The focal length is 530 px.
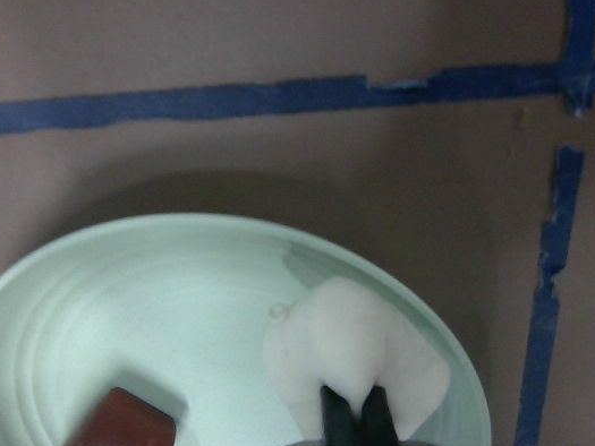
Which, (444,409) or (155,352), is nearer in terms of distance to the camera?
(444,409)

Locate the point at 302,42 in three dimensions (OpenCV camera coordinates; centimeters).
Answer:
(0.2, -6.1, 18.0)

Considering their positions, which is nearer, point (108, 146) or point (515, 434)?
point (108, 146)

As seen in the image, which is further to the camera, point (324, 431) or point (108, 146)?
point (108, 146)

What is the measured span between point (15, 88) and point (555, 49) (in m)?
0.190

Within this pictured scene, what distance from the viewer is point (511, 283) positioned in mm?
205

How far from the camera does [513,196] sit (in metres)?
0.193

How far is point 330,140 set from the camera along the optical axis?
191 millimetres

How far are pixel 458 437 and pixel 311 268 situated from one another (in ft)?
0.271

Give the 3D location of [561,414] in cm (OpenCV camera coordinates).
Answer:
(11.7, 8.5, 22.7)

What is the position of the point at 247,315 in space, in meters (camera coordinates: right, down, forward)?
(-0.021, 0.038, 0.216)

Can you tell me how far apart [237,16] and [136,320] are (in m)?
0.128

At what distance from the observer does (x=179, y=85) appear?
189 mm

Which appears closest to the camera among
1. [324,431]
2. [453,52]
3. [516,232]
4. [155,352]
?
[324,431]

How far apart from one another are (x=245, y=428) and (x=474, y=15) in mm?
193

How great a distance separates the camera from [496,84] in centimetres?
18.0

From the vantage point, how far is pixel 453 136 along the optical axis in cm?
18.7

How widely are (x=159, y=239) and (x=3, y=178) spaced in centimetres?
6.5

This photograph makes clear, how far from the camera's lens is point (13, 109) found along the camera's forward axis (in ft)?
0.645

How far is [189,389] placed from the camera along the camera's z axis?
0.234 m

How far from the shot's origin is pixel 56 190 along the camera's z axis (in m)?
0.207

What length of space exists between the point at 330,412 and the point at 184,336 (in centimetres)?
10.1

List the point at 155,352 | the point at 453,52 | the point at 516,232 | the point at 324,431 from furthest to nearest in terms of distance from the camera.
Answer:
the point at 155,352
the point at 516,232
the point at 453,52
the point at 324,431
